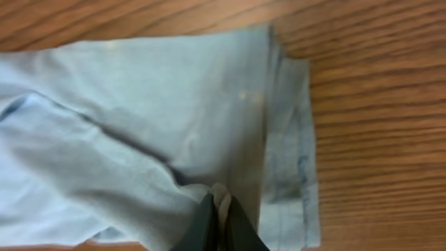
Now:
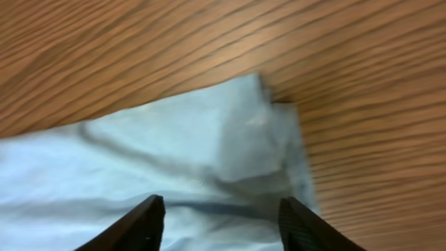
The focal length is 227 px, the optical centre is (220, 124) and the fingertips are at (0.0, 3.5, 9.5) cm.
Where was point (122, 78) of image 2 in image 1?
[92, 2]
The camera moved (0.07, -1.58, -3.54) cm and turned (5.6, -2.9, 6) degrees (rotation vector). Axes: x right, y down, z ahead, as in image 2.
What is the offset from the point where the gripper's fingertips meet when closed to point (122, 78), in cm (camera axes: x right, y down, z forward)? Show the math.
Match in image 1: (92, 2)
Lens distortion: small
Without the rotation = (92, 2) rotated by (-5.6, 2.9, -6) degrees = (102, 44)
Shift in y = 44 − 78 = -34 px
Pixels from centre = 44 − 124 = -80 px
Depth = (focal length × move down − pixels from centre × move ahead) ÷ shift = (227 × (-1.58) − (-80) × (-3.54)) ÷ (-34) = (-358.66 − 283.2) ÷ (-34) = -641.86 ÷ (-34) = 18.9 cm
Right of the camera = (x − centre x) × depth ÷ focal length = (122 − 220) × 18.9 ÷ 227 = -8.2 cm
Down from the camera = (y − centre y) × depth ÷ focal length = (78 − 124) × 18.9 ÷ 227 = -3.8 cm
Offset = (right, down, depth) − fingertips = (-8.2, -3.8, 18.9) − (0.0, 3.5, 9.5) = (-8.2, -7.3, 9.4) cm
Between the fingers? no
